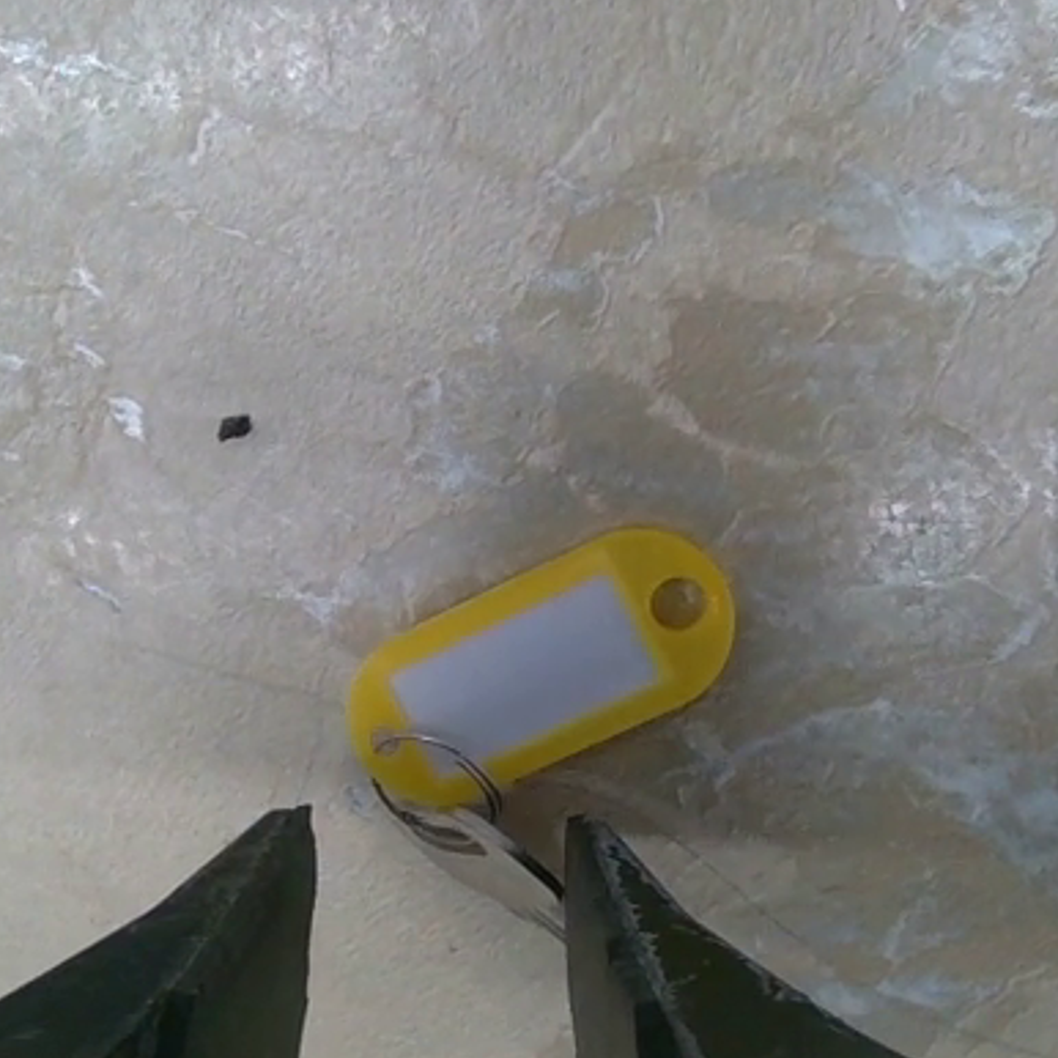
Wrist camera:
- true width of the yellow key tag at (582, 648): 2.2 cm.
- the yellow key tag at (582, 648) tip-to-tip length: 4.9 cm.
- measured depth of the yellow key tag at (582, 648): 13.8 cm.
